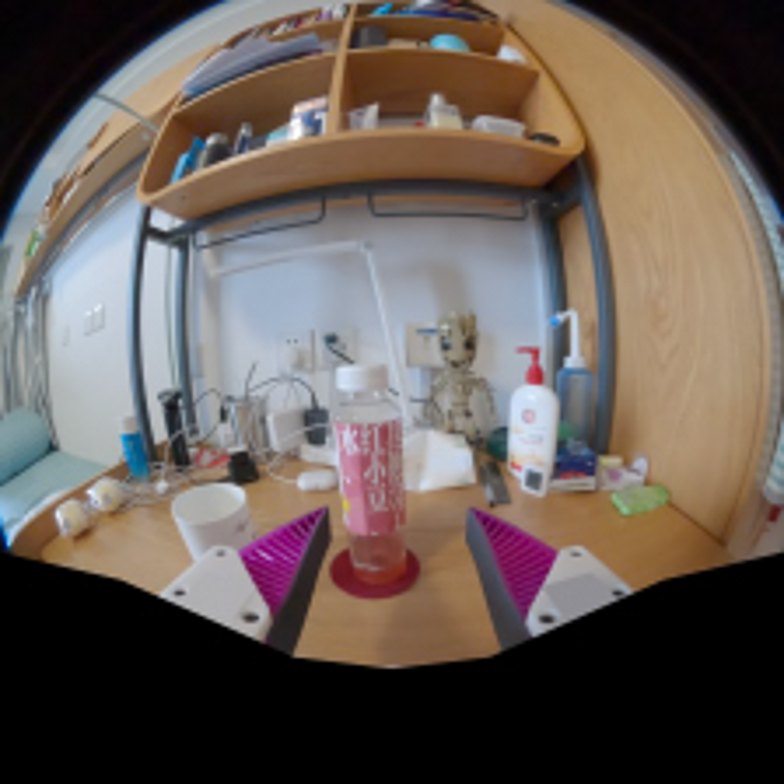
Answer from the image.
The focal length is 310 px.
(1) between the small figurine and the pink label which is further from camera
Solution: The small figurine is further.
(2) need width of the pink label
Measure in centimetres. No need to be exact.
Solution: About 4 cm across.
